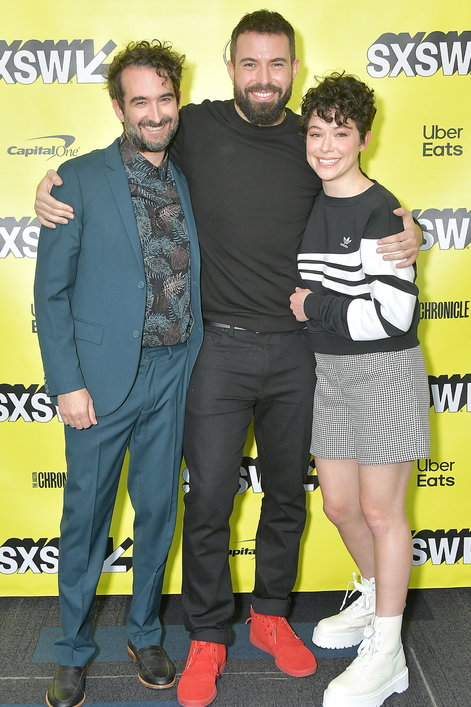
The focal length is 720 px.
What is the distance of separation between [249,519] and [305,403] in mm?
749

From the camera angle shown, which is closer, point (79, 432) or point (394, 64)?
point (79, 432)

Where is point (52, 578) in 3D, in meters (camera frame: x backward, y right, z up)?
(-2.77, -0.71, -0.87)

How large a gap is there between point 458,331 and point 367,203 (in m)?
0.87

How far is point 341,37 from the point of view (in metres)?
2.44

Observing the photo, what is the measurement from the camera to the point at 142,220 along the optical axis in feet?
6.62

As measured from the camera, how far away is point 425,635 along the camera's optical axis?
248 cm

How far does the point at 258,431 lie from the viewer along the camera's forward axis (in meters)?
2.29

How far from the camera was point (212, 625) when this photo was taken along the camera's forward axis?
2257 millimetres

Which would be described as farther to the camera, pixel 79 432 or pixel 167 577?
pixel 167 577

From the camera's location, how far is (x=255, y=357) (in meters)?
2.15

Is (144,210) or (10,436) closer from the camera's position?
(144,210)

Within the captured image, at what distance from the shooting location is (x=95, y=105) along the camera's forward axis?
8.10 ft

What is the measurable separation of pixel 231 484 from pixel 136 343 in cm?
56

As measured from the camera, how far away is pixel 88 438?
2030 millimetres

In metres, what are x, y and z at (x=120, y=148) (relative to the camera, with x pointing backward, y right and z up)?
(-2.05, -0.33, 0.58)

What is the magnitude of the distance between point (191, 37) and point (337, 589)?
212cm

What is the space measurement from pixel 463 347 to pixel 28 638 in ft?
6.14

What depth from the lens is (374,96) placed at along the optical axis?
2.22 metres

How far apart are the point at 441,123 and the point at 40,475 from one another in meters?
1.93

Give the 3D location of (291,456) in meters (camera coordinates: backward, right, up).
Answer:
(-2.28, 0.18, -0.33)
